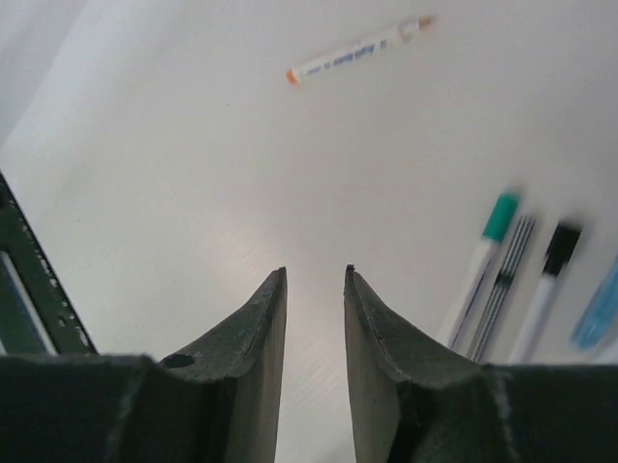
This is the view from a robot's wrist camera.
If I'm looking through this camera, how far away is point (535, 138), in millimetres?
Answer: 254 millimetres.
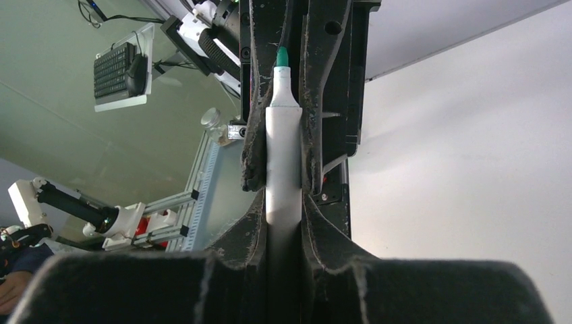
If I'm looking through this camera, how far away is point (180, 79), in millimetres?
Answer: 1066 millimetres.
